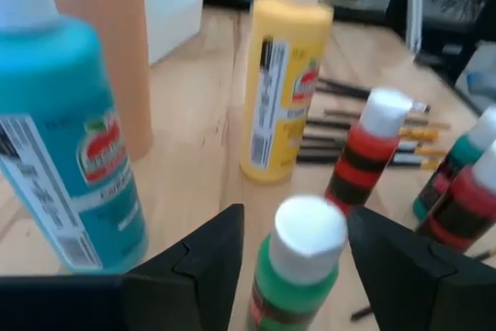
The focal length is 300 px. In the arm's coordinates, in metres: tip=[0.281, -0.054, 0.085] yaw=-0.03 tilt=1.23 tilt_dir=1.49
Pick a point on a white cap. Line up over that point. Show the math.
White cap: pixel (309, 241)
Going straight down, the gripper lands at: (298, 220)
Gap right in the image: about 0.002 m
Gap up in the image: about -0.010 m
Image right, in the arm's axes = (cos(yaw), sin(yaw)) = (cos(-0.03), sin(-0.03)) = (1.000, -0.030)
Image up, in the arm's axes = (-sin(yaw), cos(yaw)) = (0.030, 1.000)
Move = gap right * image right + gap up * image up = 0.002 * (1.000, -0.030) + (-0.010) * (0.030, 1.000) = (0.002, -0.010) m
New position = tip + move = (0.281, -0.054) + (0.002, -0.010) = (0.283, -0.064) m
Length of the move = sqrt(0.002^2 + (-0.010)^2) = 0.010 m
Lined up to begin with (within 0.02 m)? 0.010 < 0.02, so yes
